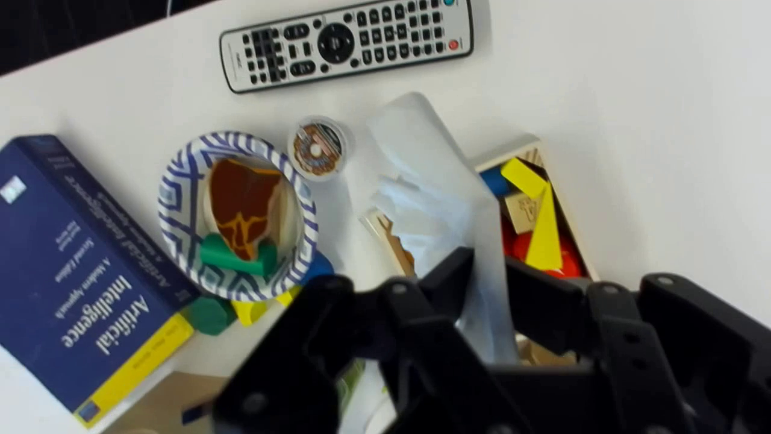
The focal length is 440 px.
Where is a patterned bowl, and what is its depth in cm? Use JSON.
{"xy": [242, 287], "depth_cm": 39.0}
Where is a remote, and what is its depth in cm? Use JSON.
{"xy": [392, 34], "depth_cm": 33.5}
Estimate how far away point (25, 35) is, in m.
1.29
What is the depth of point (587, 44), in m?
0.32
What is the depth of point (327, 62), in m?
0.35
